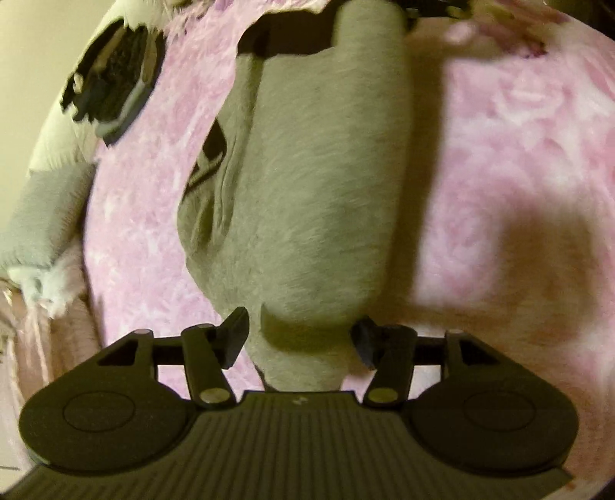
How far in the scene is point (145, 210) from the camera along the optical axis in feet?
1.507

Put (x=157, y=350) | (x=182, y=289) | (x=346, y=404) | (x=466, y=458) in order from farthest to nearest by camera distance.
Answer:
(x=182, y=289) > (x=157, y=350) > (x=346, y=404) > (x=466, y=458)

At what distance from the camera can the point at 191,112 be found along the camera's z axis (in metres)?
0.420

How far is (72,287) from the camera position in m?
0.547

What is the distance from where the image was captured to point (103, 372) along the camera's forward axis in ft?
0.202

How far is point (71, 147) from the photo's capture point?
0.822 m

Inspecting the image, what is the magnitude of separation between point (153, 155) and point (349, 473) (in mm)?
579

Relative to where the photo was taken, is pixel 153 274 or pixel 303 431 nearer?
pixel 303 431

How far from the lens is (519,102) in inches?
5.58

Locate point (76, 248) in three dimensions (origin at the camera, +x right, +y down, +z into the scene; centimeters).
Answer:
(-66.5, -1.1, 67.6)

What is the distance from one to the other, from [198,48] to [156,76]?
210 millimetres

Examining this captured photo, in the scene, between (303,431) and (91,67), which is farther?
(91,67)

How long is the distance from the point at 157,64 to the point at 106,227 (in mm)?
476

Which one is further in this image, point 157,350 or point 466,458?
point 157,350

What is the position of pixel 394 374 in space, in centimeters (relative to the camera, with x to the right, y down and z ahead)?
(2.7, 3.4, 7.2)

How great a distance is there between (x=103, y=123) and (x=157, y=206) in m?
0.528

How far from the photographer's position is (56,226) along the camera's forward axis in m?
0.643

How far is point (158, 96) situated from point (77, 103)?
0.931ft

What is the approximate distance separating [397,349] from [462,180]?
0.142 metres

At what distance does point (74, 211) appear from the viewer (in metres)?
0.711

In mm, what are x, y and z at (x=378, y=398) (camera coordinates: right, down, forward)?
(19, 35, 62)

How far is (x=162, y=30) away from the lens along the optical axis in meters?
0.734

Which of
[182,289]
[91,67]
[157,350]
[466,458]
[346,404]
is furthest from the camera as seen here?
[91,67]
